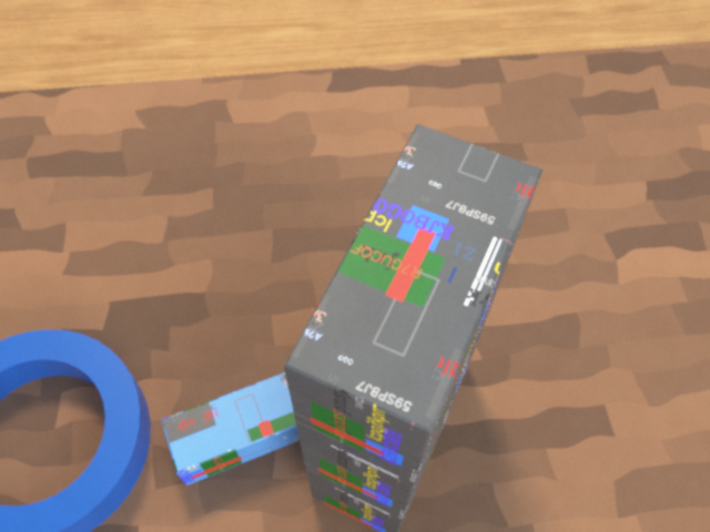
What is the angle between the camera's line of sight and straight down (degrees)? 29 deg
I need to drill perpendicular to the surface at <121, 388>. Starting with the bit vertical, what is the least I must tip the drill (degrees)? 0 deg
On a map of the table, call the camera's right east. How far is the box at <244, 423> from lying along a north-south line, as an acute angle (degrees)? 67 deg
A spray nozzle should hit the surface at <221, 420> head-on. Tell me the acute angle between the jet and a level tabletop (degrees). 90 deg
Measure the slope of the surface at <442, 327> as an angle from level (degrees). 0 deg
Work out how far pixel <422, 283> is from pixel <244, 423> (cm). 17.9 cm
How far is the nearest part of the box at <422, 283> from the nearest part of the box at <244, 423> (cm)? 1.1 cm
